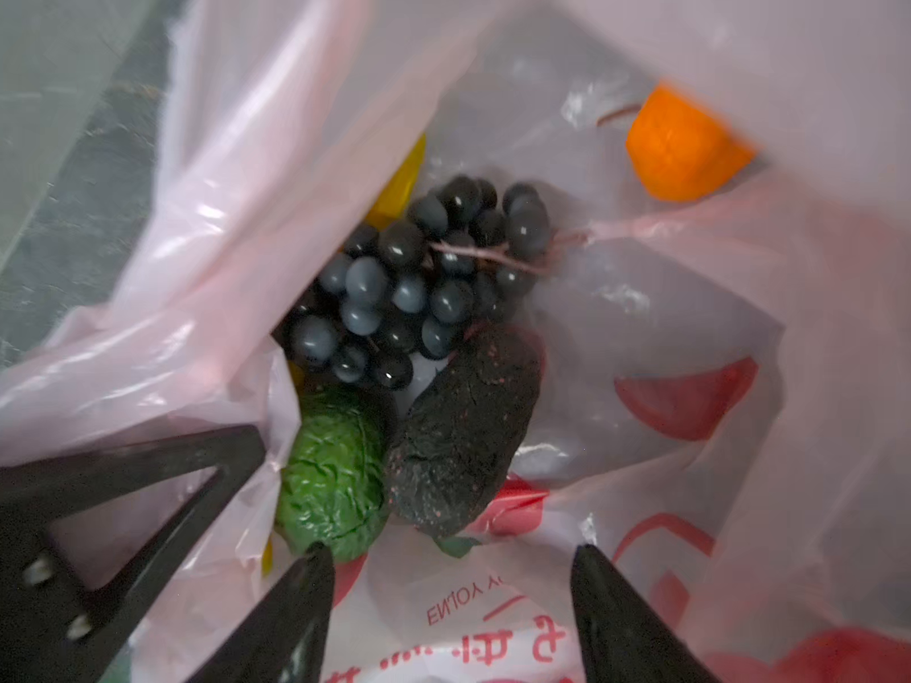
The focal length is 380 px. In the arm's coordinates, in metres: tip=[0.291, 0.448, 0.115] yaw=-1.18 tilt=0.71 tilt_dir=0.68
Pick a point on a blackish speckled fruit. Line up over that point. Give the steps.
Blackish speckled fruit: pixel (463, 437)
Where the gripper would land: (482, 512)
Error right in the image ≈ -0.006 m
Error up in the image ≈ 0.026 m
Image right, in the arm's axes = (cos(yaw), sin(yaw)) = (cos(-1.18), sin(-1.18)) = (0.381, -0.925)
Image up, in the arm's axes = (-sin(yaw), cos(yaw)) = (0.925, 0.381)
Move = error right × image right + error up × image up = -0.006 × (0.381, -0.925) + 0.026 × (0.925, 0.381) = (0.022, 0.015) m
New position = tip + move = (0.291, 0.448) + (0.022, 0.015) = (0.313, 0.463) m
Length of the move = √(0.022² + 0.015²) = 0.027 m
Lined up before moving (within 0.02 m)? 0.027 ≥ 0.02, so no
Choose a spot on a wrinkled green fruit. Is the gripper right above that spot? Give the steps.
Wrinkled green fruit: pixel (332, 478)
Where the gripper would land: (482, 512)
Error right in the image ≈ -0.061 m
Error up in the image ≈ 0.011 m
Image right, in the arm's axes = (cos(yaw), sin(yaw)) = (cos(-1.18), sin(-1.18)) = (0.381, -0.925)
Image up, in the arm's axes = (-sin(yaw), cos(yaw)) = (0.925, 0.381)
Move = error right × image right + error up × image up = -0.061 × (0.381, -0.925) + 0.011 × (0.925, 0.381) = (-0.013, 0.061) m
New position = tip + move = (0.291, 0.448) + (-0.013, 0.061) = (0.278, 0.509) m
Length of the move = √((-0.013)² + 0.061²) = 0.062 m
Lined up (within 0.02 m)? 0.062 ≥ 0.02, so no
